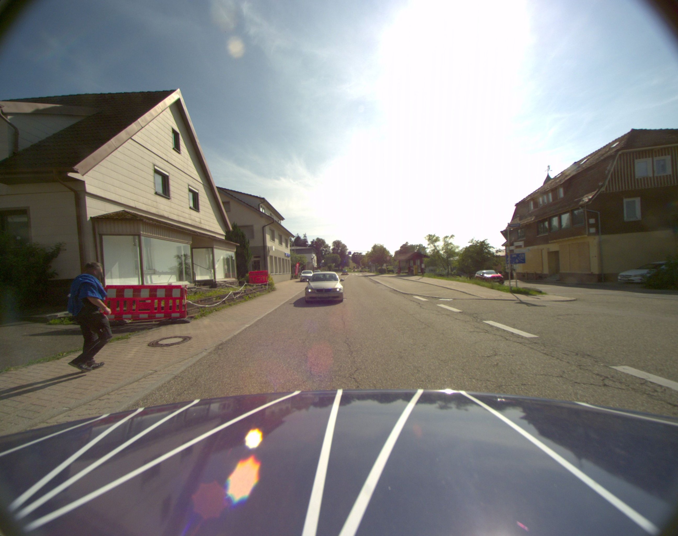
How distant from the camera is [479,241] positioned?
149ft

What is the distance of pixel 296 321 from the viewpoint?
7.77m

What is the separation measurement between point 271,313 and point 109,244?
19.9 feet

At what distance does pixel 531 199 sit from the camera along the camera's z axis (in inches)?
1146

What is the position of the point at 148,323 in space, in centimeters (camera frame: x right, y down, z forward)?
(-553, 153, 686)

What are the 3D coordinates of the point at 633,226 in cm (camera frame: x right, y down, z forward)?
(2347, -350, 1907)

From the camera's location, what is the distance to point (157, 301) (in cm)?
690

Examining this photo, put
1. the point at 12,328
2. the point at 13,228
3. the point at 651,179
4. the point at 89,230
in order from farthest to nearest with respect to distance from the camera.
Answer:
1. the point at 651,179
2. the point at 13,228
3. the point at 89,230
4. the point at 12,328

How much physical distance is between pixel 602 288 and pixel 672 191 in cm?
969

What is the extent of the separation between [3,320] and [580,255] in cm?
3458

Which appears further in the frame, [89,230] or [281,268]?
[281,268]

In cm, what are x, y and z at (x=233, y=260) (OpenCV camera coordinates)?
(-831, -83, 1861)

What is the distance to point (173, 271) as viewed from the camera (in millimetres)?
11534

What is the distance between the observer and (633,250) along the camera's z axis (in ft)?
62.6

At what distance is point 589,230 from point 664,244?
4939 millimetres

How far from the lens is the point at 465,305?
10355 mm

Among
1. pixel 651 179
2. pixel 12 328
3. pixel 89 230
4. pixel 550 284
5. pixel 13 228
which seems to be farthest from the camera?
pixel 550 284

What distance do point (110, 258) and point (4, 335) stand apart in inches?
126

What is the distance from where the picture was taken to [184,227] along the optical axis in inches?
496

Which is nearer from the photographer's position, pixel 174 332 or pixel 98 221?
pixel 174 332

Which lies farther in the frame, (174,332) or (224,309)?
(224,309)

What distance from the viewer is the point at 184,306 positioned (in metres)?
7.13

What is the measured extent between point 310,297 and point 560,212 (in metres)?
25.8
